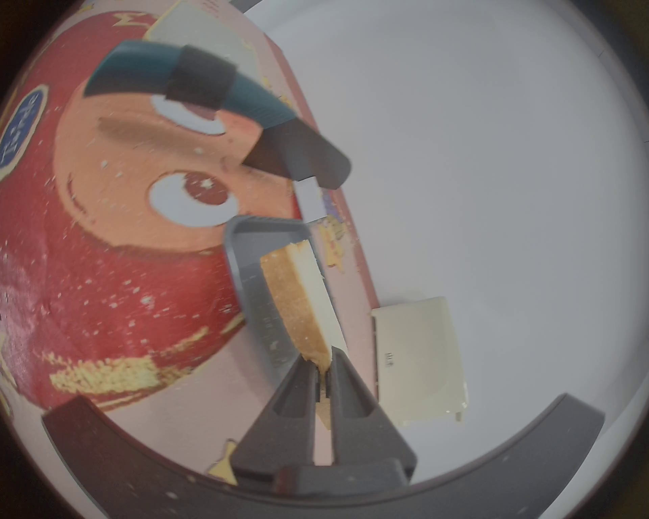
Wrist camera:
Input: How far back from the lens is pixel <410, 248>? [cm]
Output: About 41.0 cm.
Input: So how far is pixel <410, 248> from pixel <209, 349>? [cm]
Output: About 43.8 cm.
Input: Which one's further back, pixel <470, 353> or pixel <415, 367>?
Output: Pixel <470, 353>.
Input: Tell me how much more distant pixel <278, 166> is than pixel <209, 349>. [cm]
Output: About 8.1 cm.
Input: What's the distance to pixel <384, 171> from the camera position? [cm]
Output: About 40.1 cm.
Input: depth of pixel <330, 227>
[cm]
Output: About 28.8 cm.
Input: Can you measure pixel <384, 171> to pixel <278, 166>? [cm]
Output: About 33.8 cm.
